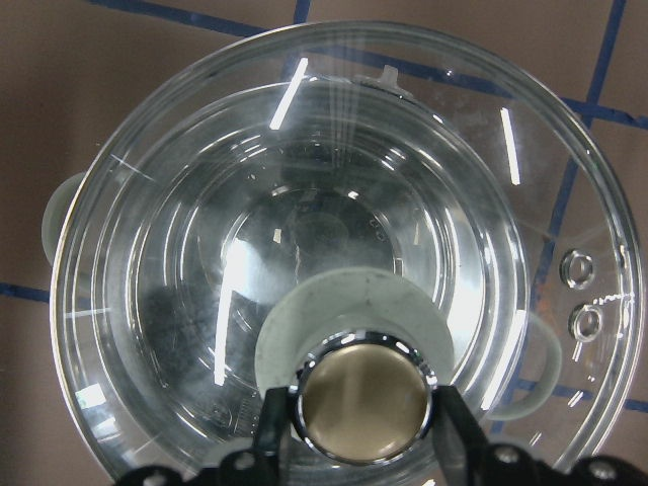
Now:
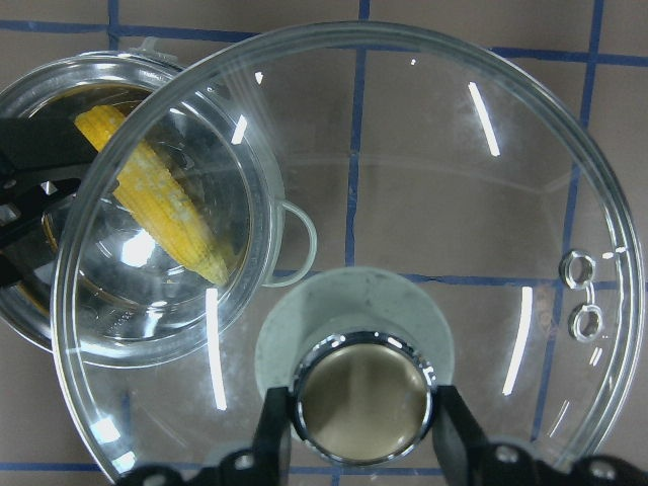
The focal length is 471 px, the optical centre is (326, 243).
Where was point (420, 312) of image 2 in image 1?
moved
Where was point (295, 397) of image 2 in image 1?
moved
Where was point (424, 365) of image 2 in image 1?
moved
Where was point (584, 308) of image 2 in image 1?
moved
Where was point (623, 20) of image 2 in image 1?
out of view
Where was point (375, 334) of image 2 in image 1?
moved
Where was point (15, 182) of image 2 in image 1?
moved
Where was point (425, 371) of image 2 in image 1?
moved
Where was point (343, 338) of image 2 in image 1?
moved
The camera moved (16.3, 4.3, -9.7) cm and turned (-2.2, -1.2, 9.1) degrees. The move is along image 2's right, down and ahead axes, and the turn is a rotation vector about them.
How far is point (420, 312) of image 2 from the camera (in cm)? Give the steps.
Match in image 1: it moved, so can't triangulate
Depth ≈ 16.0 cm
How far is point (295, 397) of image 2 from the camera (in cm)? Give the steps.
Match in image 1: it moved, so can't triangulate
Depth ≈ 14.0 cm
